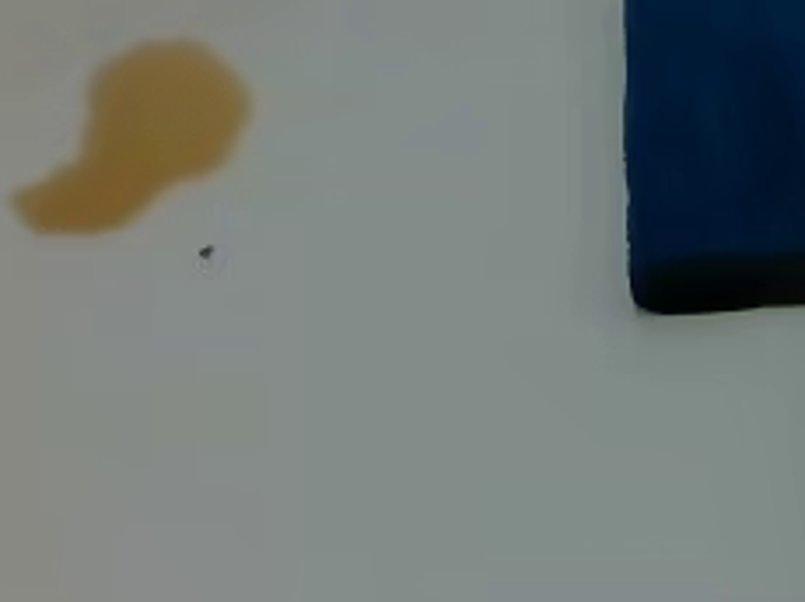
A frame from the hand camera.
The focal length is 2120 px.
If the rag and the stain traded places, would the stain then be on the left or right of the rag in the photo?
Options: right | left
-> right
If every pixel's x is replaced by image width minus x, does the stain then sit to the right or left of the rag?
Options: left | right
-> right
